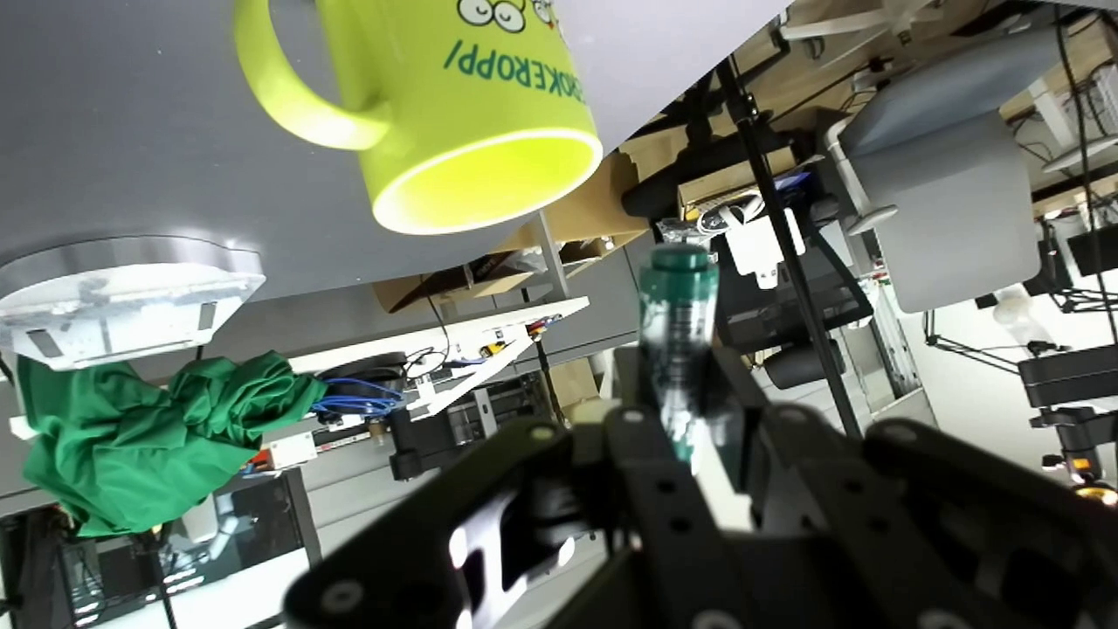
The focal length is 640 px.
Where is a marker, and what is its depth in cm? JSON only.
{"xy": [677, 318], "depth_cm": 15.4}
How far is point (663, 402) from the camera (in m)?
0.162
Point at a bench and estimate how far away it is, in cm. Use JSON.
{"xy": [158, 176], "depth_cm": 34.4}
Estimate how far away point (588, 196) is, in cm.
216.3
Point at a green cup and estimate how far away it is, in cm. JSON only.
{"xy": [454, 114], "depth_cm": 19.1}
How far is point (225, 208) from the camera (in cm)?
40.6
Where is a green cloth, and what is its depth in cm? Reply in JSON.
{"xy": [167, 437], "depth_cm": 112.0}
